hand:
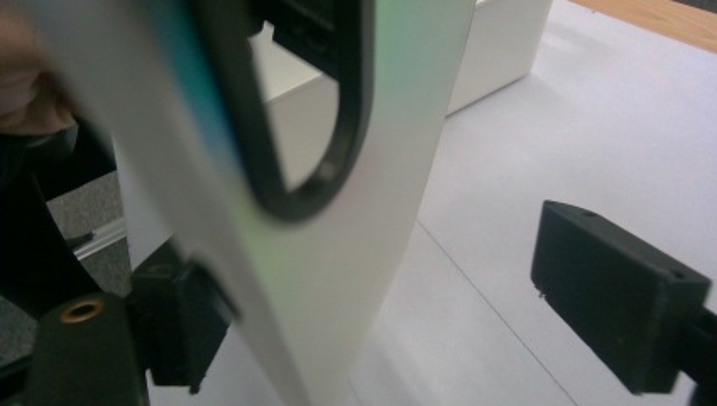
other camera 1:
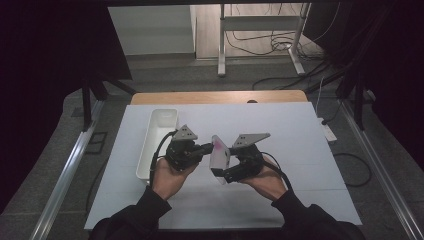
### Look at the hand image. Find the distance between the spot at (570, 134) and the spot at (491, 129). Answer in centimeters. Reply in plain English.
They're about 5.9 cm apart.

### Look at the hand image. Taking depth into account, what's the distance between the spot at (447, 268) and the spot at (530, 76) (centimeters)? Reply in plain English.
Around 21.0 cm.

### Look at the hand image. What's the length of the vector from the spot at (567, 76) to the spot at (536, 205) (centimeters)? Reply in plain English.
15.0 cm or so.

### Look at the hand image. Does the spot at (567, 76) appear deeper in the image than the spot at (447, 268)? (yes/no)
yes

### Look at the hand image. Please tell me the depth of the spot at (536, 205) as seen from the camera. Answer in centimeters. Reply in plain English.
It's 25.1 cm away.

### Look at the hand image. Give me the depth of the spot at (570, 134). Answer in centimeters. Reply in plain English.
About 28.5 cm from the camera.

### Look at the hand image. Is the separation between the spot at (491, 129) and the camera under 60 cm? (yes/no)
yes

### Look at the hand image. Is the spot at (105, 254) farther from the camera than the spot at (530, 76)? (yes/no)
yes

